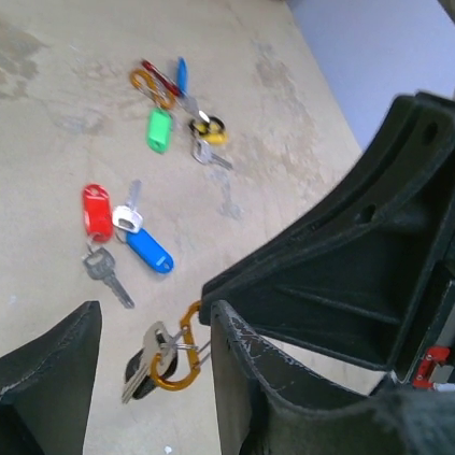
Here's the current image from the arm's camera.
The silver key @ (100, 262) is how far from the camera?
Estimated at 315 mm.
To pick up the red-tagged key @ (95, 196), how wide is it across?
Just about 20 mm.
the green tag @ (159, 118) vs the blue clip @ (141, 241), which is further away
The green tag is the more distant one.
